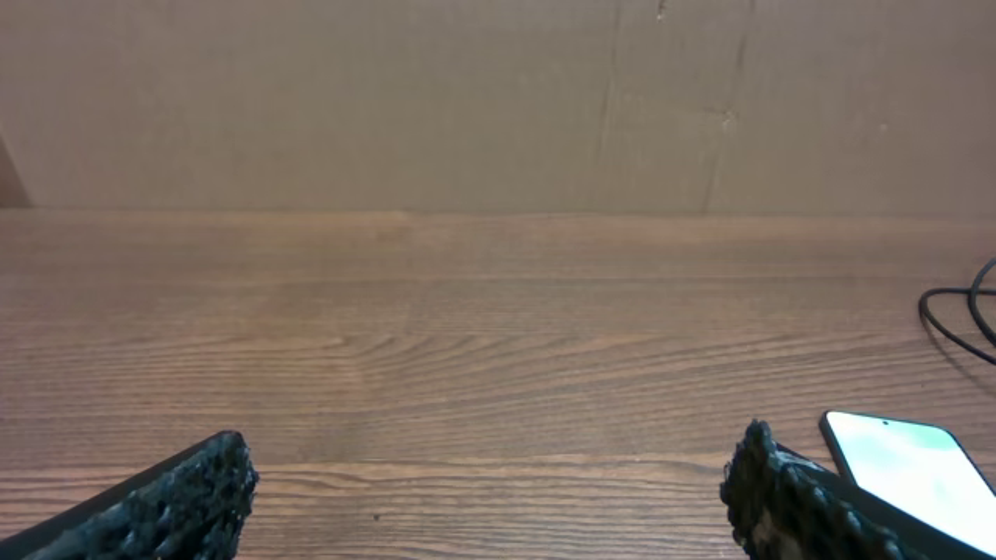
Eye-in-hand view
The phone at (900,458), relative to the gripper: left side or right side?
right
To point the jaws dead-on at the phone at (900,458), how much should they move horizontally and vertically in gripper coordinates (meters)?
right 0.243, down 0.157
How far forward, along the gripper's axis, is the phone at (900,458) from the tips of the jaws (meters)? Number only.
0.154
